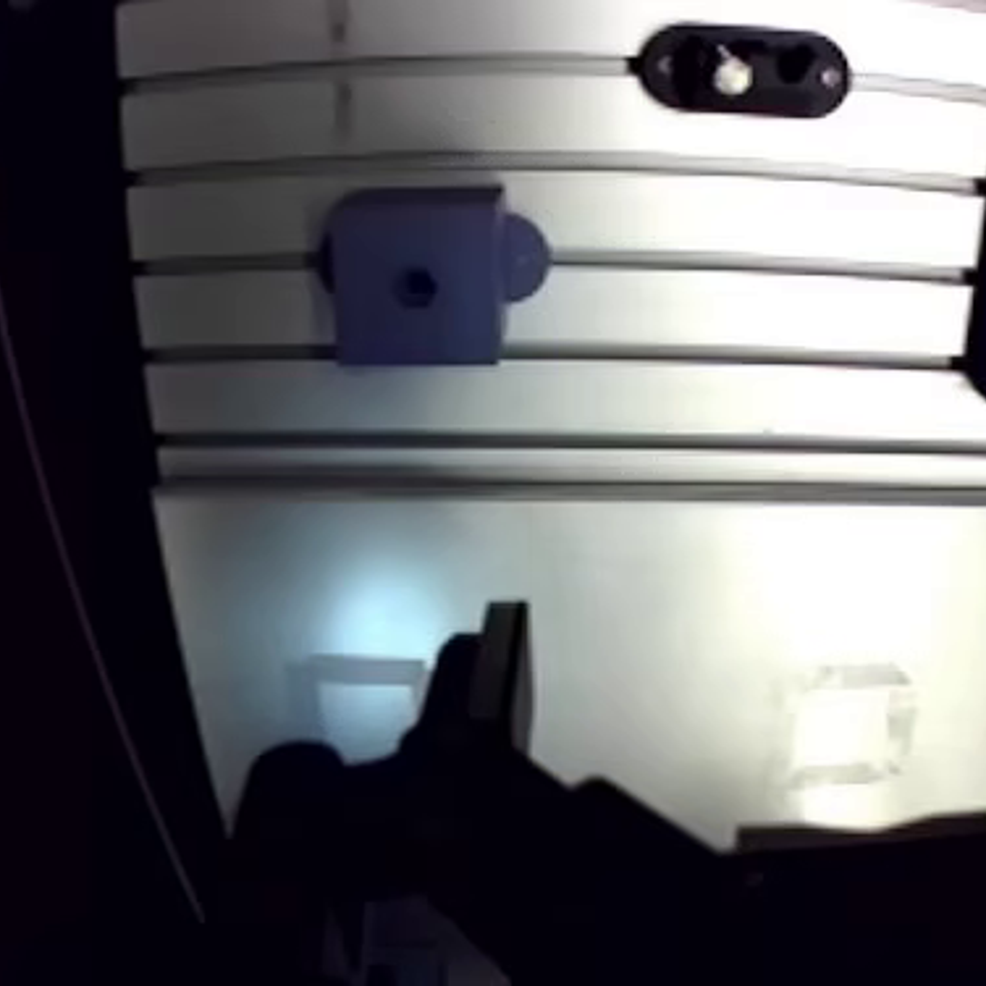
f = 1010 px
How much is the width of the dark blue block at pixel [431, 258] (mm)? 79 millimeters.
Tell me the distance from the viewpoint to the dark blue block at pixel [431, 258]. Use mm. 432 millimeters.
